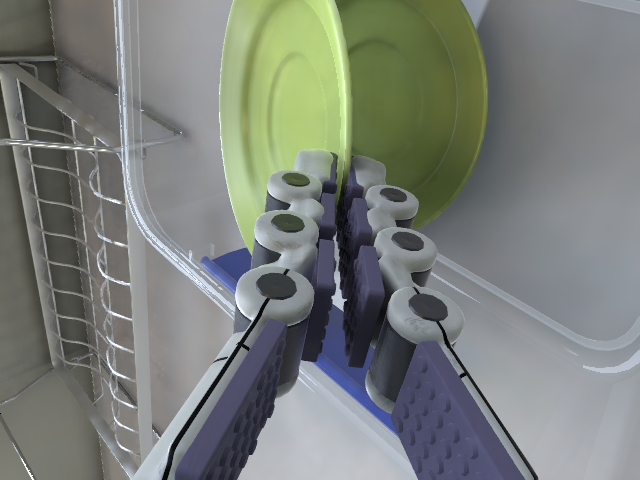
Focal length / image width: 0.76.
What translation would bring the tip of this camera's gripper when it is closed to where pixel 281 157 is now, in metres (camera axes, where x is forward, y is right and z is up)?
(0.072, -0.023, 0.028)

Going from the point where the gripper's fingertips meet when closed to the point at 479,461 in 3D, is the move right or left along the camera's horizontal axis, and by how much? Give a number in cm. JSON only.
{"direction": "right", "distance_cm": 1.8}

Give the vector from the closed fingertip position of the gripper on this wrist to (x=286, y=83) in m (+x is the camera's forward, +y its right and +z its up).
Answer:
(0.059, -0.019, 0.057)

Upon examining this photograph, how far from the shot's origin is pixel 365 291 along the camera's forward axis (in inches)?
3.94

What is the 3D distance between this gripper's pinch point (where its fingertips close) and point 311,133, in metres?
0.055

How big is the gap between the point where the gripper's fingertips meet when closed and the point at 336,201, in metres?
0.009

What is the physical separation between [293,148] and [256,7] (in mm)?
61

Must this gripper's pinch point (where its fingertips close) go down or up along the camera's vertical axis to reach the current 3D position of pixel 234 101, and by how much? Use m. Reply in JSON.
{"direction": "up", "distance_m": 0.059}

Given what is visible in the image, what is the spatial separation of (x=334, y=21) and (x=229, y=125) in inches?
4.58

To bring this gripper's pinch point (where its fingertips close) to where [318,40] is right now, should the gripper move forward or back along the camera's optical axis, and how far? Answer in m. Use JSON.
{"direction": "forward", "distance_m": 0.026}

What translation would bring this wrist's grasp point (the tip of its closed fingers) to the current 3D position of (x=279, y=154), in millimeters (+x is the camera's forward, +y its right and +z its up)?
(74, -24, 29)

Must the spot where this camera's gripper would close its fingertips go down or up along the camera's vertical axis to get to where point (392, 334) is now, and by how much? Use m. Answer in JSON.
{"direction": "down", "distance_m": 0.028}

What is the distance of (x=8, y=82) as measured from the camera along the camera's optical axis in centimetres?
48.4

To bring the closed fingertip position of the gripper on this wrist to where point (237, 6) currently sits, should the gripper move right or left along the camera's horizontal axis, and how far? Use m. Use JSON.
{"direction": "left", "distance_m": 0.041}

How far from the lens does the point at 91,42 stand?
1.468 feet

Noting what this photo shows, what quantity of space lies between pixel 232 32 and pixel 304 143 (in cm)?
7.1

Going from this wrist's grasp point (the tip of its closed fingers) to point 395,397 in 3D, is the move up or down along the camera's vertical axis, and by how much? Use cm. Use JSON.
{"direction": "down", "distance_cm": 4.1}

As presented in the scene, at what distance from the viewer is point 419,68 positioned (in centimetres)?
21.5

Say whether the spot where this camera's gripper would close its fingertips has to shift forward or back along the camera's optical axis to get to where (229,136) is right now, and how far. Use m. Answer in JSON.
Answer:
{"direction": "forward", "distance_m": 0.100}

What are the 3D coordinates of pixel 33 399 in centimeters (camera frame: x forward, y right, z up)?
(70.8, -41.6, -23.1)
